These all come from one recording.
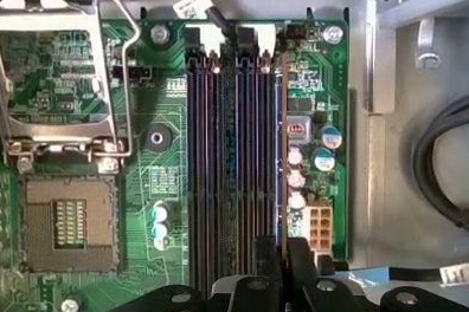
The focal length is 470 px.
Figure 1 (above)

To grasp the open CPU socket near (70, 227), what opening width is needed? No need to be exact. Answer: 39 millimeters
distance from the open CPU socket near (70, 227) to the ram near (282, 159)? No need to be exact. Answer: 95 millimeters
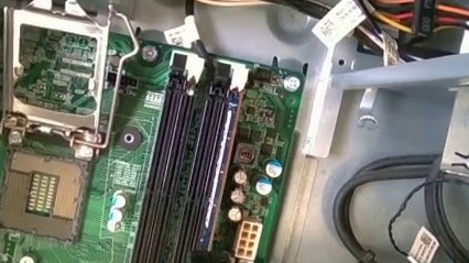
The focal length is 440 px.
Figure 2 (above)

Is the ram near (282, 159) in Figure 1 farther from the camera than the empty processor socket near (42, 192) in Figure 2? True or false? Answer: false
